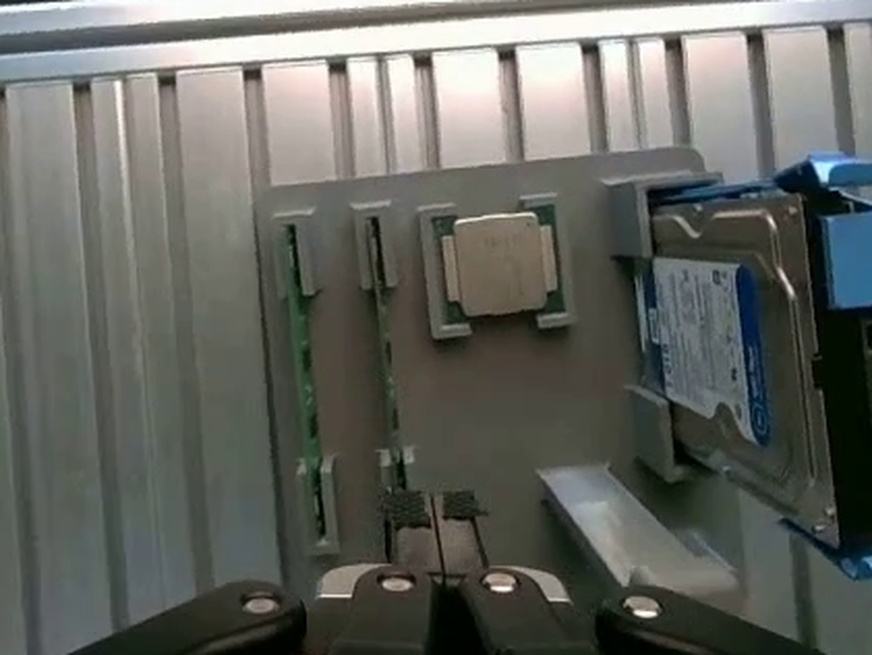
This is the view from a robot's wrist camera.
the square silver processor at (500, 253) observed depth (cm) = 36.0
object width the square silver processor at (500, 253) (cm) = 4.7
